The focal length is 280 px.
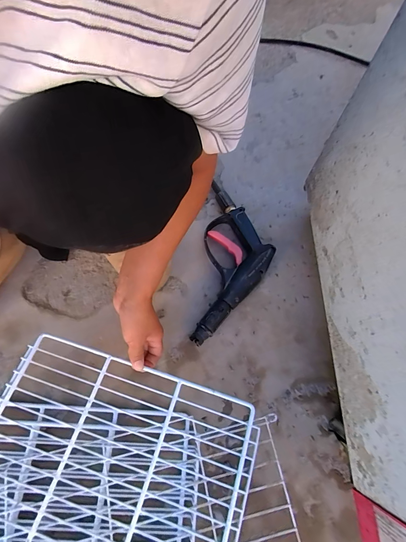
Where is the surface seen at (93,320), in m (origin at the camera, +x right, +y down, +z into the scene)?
(-0.202, 0.091, 0.510)

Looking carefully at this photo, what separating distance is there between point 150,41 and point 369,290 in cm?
34.1

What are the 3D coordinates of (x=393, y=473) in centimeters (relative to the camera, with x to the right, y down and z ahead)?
(20.5, 21.8, 29.7)

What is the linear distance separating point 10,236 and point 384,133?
1.974ft

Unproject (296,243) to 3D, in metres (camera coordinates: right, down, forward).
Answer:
(0.201, -0.058, 0.593)

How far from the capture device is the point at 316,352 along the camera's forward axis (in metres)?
0.51

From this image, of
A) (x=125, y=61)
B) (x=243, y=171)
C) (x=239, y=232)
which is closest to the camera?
(x=125, y=61)

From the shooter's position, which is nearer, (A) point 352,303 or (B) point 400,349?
(B) point 400,349

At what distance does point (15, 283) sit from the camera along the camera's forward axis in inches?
20.81

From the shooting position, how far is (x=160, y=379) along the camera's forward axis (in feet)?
1.53

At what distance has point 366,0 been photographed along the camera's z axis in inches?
35.94

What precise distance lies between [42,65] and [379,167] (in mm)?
343

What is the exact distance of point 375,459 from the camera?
32.8 cm

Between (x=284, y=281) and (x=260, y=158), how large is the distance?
312 mm

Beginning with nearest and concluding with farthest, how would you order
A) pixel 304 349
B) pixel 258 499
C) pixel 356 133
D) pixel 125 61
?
pixel 125 61, pixel 356 133, pixel 258 499, pixel 304 349

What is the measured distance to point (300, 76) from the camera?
79.4 centimetres

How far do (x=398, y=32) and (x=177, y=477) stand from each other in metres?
0.63

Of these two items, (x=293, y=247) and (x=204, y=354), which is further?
(x=293, y=247)

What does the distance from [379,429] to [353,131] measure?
380mm

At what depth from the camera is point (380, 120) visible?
320 mm

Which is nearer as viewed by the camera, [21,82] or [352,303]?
[21,82]

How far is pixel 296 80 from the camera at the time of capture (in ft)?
2.58

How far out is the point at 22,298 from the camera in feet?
1.70
